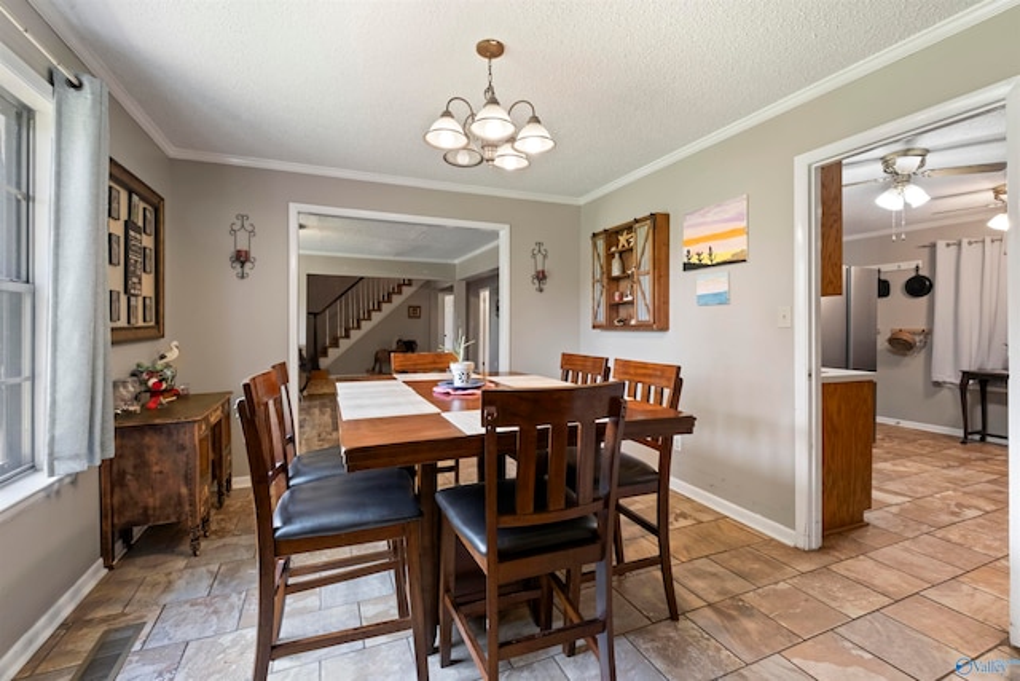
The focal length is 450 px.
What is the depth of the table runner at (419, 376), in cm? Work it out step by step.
Edge pixels: (395, 377), (451, 376)
Real size ≈ 34.3 cm
Size in pixels = √((451 - 395)² + (377 - 376)²) = 56 px
Distance from the camera = focal length · real size / size in pixels = 450 · 34.3 / 56 = 275.6 cm
